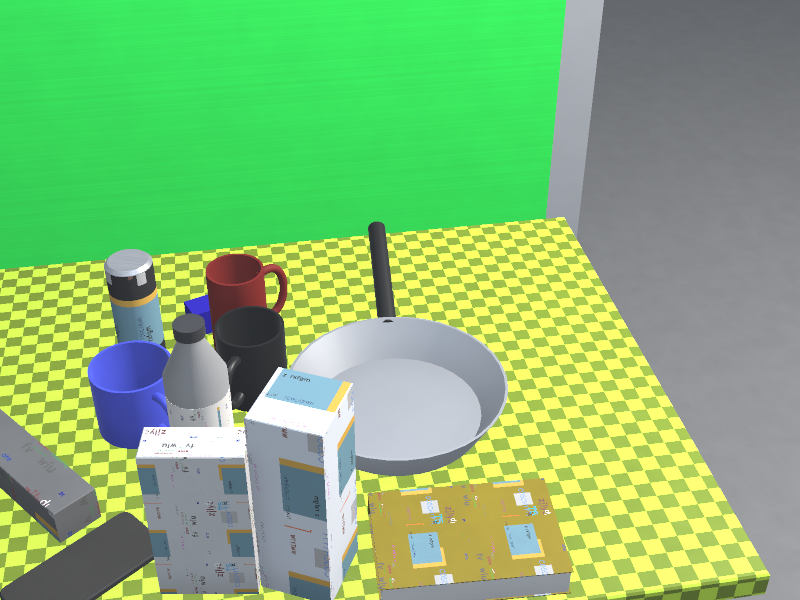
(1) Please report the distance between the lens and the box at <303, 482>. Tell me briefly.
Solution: About 0.919 m.
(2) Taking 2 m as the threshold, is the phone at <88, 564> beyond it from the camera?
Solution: no
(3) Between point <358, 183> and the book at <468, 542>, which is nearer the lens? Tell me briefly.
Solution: The nearer one is the book at <468, 542>.
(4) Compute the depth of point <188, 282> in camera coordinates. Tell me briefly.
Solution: The depth is 1.420 m.
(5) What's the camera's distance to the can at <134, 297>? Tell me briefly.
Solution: Roughly 1.220 m from the viewpoint.
